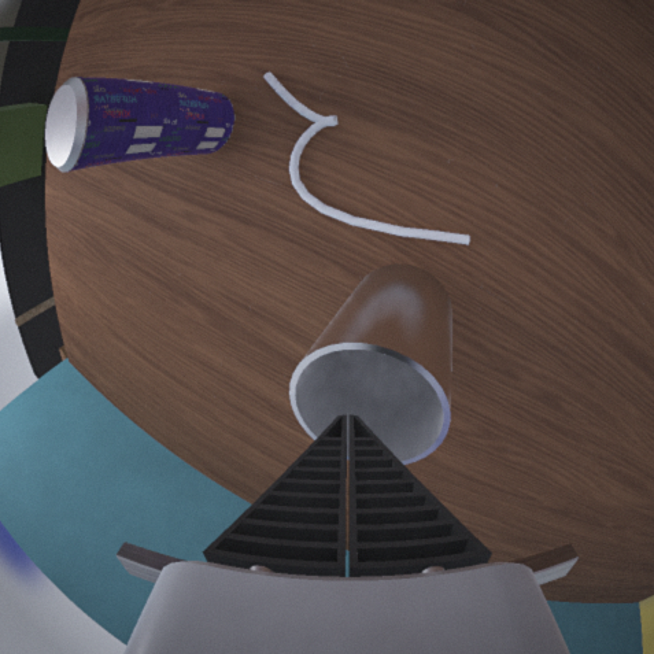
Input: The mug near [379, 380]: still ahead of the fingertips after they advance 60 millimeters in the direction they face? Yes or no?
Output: yes
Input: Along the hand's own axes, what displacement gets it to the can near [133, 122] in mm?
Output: left 114 millimeters, up 149 millimeters, forward 31 millimeters
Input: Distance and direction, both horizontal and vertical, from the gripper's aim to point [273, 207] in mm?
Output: left 57 millimeters, up 104 millimeters
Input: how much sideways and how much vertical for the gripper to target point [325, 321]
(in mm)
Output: left 19 millimeters, up 12 millimeters
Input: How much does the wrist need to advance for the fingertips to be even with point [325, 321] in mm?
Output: 142 millimeters
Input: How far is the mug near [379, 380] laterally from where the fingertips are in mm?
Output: right 22 millimeters
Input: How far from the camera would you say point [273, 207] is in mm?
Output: 223 millimeters
